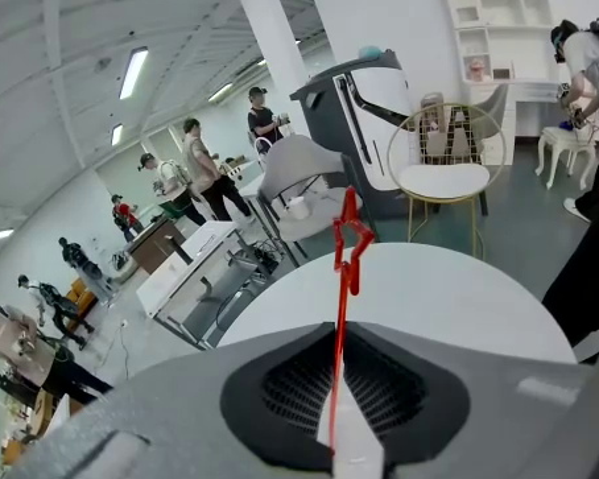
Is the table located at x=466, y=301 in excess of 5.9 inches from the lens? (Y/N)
Y.
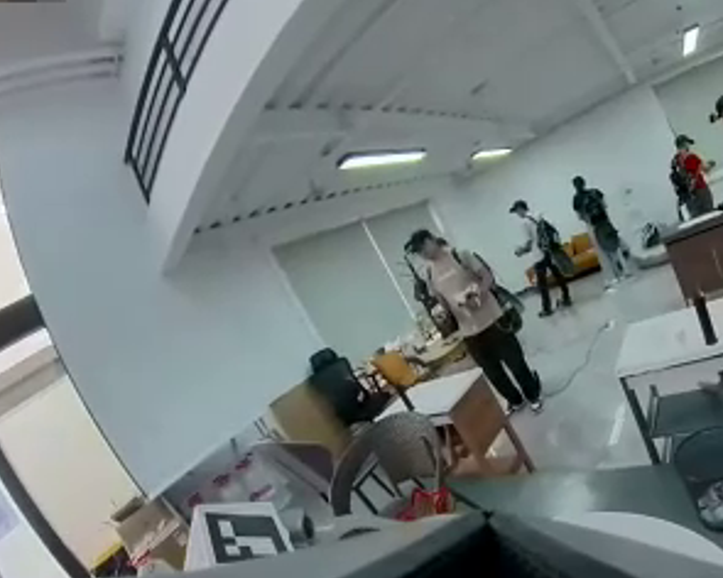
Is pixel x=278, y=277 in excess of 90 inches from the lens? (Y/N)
Y.
